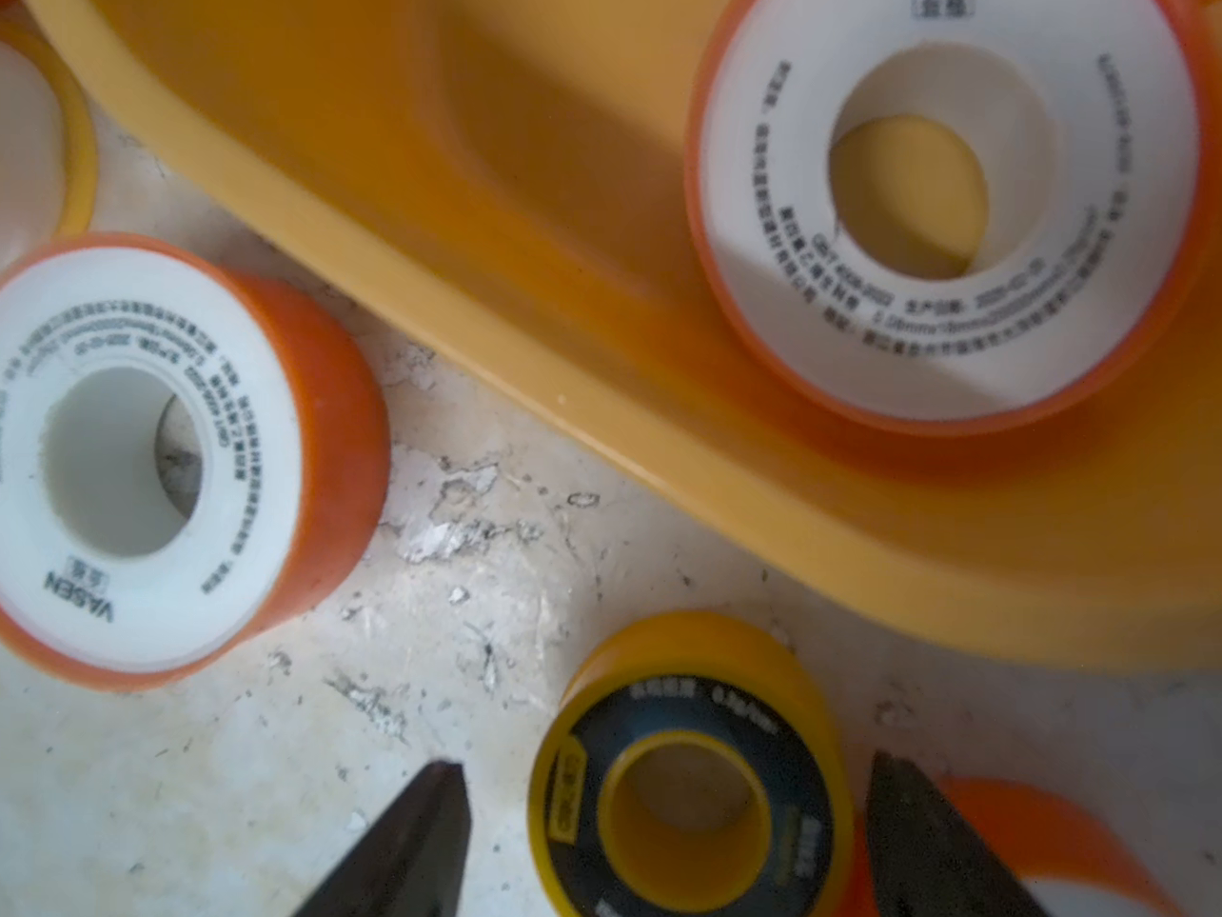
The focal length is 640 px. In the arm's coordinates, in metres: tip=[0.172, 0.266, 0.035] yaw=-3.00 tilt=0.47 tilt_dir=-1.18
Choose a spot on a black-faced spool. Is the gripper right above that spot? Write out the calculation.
Black-faced spool: pixel (696, 833)
Going straight down, the gripper lands at: (654, 769)
Error right in the image ≈ 0.007 m
Error up in the image ≈ -0.018 m
Image right, in the arm's axes = (cos(yaw), sin(yaw)) = (cos(-3.00), sin(-3.00)) = (-0.990, -0.141)
Image up, in the arm's axes = (-sin(yaw), cos(yaw)) = (0.141, -0.990)
Move = error right × image right + error up × image up = 0.007 × (-0.990, -0.141) + (-0.018) × (0.141, -0.990) = (-0.009, 0.017) m
Target = tip + move = (0.172, 0.266) + (-0.009, 0.017) = (0.163, 0.283) m
Distance to move = √((-0.009)² + 0.017²) = 0.019 m
Lined up (within 0.02 m)? 0.019 < 0.02, so yes
